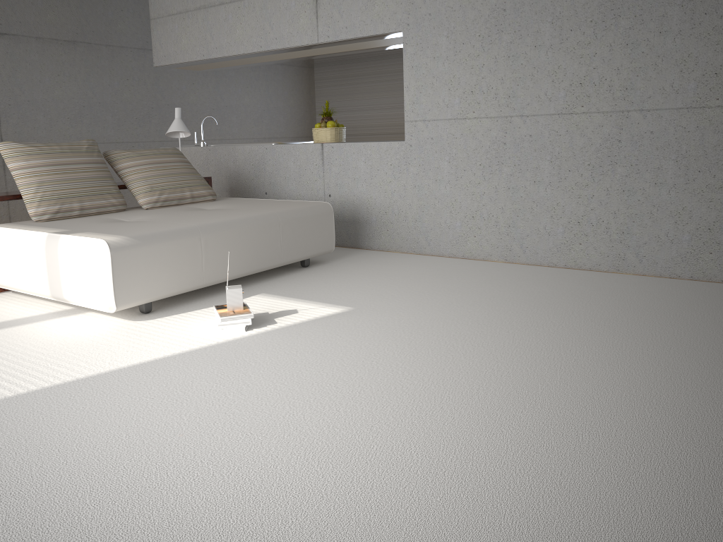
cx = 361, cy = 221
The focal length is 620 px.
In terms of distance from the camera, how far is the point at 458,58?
515cm

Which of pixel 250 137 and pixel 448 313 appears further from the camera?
pixel 250 137

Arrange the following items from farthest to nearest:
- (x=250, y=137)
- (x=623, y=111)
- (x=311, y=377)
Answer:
1. (x=250, y=137)
2. (x=623, y=111)
3. (x=311, y=377)

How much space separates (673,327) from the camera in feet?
10.9

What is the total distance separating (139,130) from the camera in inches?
327

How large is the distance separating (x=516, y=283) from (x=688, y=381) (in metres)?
1.83

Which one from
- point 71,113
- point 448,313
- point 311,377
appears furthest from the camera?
point 71,113

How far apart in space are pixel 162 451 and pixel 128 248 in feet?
5.91

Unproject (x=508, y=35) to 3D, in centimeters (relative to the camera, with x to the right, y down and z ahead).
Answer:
(115, -145, 489)

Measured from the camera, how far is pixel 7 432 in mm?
2356

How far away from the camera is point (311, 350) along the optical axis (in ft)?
10.4

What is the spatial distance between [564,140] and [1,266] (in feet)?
13.7

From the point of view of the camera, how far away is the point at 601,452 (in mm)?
2072

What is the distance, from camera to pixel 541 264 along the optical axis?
497 cm

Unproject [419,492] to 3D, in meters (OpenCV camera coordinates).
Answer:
(0.17, 0.82, 1.88)

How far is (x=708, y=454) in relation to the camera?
2036 mm

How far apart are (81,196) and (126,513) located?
3.49 metres

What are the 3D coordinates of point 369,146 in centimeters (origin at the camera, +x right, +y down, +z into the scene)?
(8, -69, 577)

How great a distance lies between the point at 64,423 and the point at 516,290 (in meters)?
2.86

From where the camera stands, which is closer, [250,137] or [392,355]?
[392,355]

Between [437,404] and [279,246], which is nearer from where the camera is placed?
[437,404]

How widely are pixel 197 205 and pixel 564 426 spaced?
3925mm

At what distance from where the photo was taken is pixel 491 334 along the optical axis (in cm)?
331
